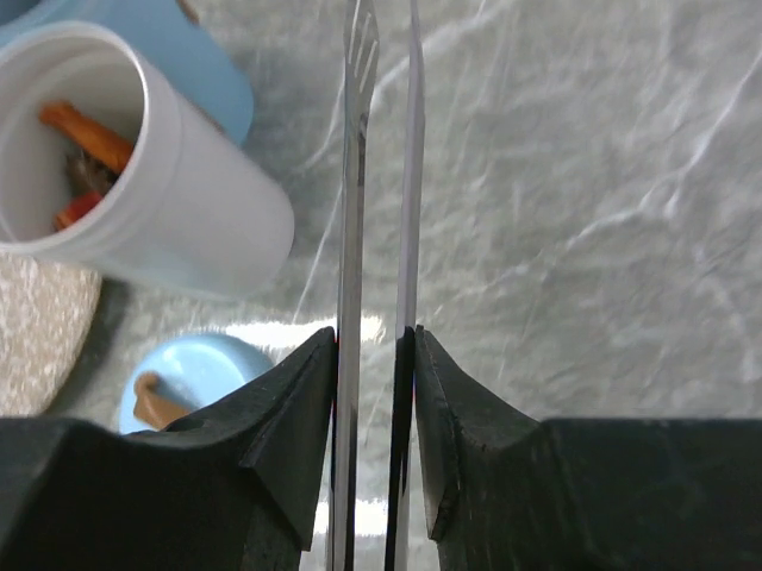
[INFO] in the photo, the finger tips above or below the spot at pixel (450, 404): Above.
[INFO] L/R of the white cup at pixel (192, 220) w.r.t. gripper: Left.
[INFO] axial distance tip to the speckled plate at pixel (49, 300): 13 centimeters.
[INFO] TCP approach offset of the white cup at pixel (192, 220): 9 centimeters.
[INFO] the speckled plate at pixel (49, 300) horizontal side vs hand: Left.
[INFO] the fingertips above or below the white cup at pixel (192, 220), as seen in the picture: Below.
